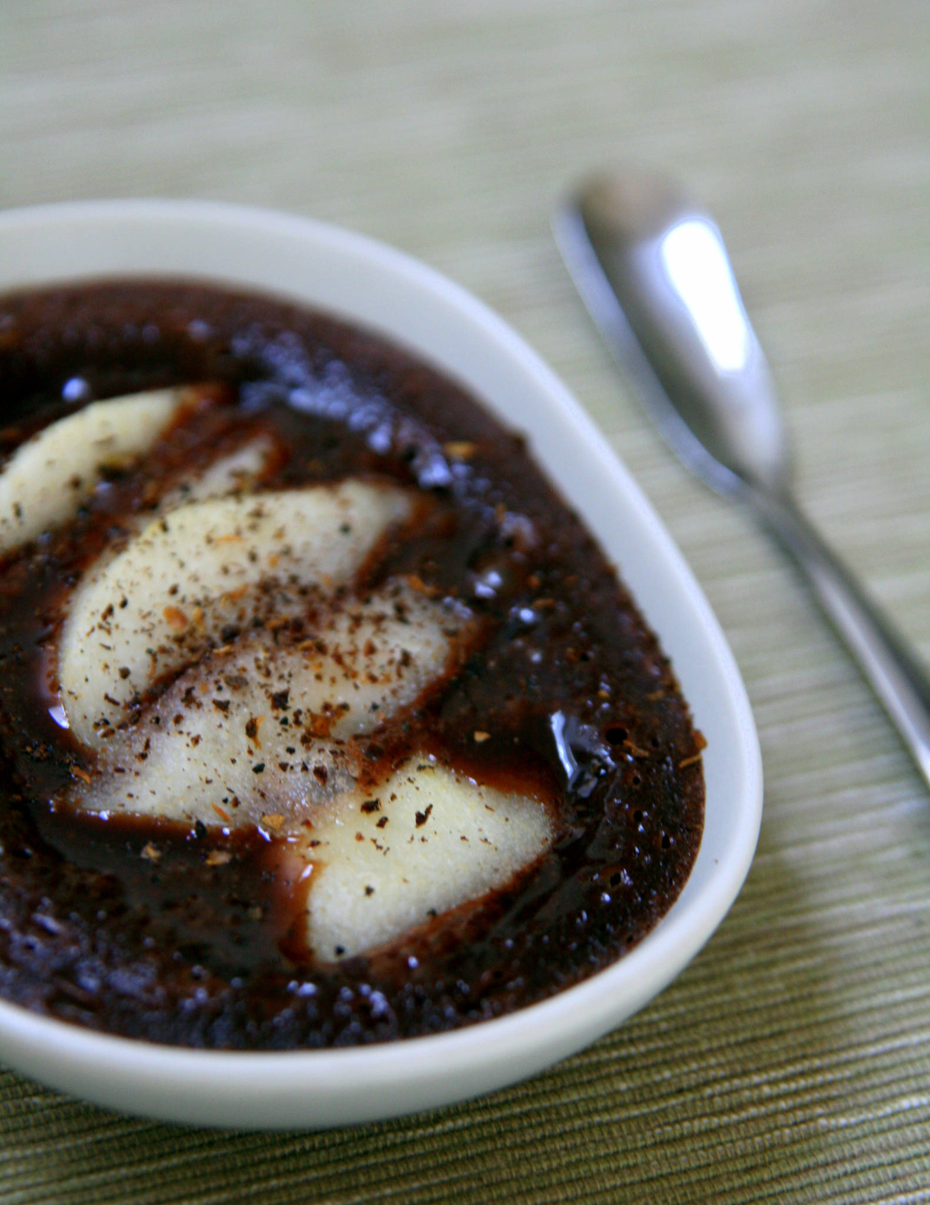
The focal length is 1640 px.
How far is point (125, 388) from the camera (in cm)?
22.3
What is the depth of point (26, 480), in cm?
20.8
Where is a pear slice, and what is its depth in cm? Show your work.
Position in the image: (277, 719)
Opposite edges: (86, 810), (465, 615)
Size in pixels = √((465 - 86)² + (810 - 615)²) = 426 px
True size ≈ 5.0 cm
Depth = focal length × true size / size in pixels = 1640 × 5.0 / 426 = 19.2 cm
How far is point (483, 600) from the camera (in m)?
0.21
